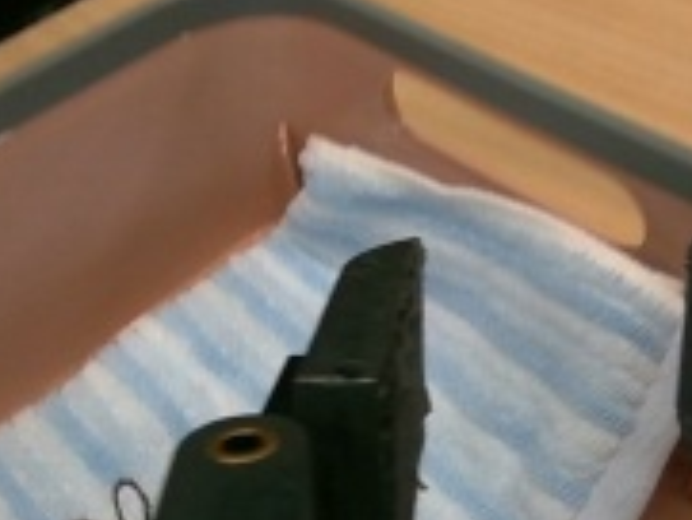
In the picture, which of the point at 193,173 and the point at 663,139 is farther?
the point at 193,173

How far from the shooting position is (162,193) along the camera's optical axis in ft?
0.840

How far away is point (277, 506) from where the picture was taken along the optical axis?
0.065 metres

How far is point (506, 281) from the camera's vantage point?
19.5 cm

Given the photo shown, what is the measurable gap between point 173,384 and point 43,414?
0.031m

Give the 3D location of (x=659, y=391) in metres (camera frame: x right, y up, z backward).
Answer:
(0.064, -0.027, -0.162)

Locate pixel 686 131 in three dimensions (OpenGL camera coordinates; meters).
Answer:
(0.126, 0.048, -0.292)

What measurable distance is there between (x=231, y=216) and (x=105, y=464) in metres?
0.095

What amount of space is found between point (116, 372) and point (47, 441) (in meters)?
0.023

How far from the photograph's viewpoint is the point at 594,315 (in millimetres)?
175

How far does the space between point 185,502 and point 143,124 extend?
0.187 m

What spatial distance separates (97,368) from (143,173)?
0.057 meters

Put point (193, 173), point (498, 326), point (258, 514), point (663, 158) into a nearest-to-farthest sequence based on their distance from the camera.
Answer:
point (258, 514), point (663, 158), point (498, 326), point (193, 173)

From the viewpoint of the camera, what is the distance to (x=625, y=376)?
0.551ft

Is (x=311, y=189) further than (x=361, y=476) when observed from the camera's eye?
Yes

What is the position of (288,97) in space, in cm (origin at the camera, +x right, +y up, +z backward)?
(-1.6, 4.8, -25.0)

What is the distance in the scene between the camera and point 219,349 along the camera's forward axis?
0.226 metres

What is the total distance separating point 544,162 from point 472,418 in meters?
0.077

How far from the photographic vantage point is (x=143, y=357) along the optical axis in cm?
22.7

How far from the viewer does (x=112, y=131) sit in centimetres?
23.6

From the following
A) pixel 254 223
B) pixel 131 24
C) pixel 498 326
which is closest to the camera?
pixel 498 326

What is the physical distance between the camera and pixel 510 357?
7.60 inches

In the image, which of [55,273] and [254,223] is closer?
[55,273]
